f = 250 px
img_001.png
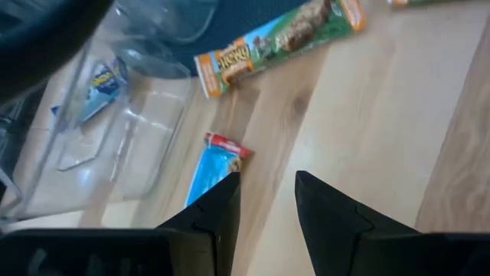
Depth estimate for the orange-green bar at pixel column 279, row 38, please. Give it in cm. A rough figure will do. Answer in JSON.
{"answer_cm": 19}

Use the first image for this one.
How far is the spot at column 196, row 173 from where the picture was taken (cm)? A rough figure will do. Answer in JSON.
{"answer_cm": 20}

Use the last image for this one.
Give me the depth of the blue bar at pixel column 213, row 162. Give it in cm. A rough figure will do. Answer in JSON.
{"answer_cm": 20}

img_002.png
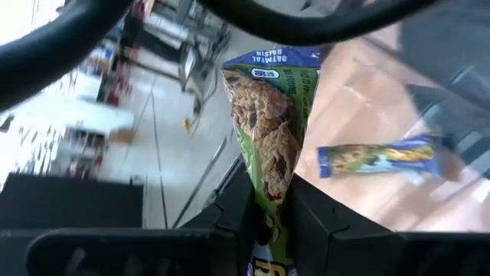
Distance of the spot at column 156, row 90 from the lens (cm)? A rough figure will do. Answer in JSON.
{"answer_cm": 433}

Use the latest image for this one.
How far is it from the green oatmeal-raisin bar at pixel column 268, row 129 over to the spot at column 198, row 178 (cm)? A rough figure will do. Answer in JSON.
{"answer_cm": 268}

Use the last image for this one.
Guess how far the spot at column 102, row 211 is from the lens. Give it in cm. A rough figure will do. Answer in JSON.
{"answer_cm": 333}

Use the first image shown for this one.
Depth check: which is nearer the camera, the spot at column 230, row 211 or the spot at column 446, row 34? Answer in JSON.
{"answer": "spot at column 230, row 211"}

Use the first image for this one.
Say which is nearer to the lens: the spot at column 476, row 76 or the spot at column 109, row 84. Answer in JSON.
{"answer": "spot at column 476, row 76"}

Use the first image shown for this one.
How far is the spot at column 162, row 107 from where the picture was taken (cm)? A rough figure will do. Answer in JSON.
{"answer_cm": 26}

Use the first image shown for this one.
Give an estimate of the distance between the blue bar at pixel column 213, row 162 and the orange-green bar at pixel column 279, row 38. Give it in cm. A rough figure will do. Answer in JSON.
{"answer_cm": 11}

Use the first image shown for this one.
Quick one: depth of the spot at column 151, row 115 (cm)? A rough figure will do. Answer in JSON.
{"answer_cm": 26}

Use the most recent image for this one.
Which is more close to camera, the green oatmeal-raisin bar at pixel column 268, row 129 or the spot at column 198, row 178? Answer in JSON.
{"answer": "green oatmeal-raisin bar at pixel column 268, row 129"}

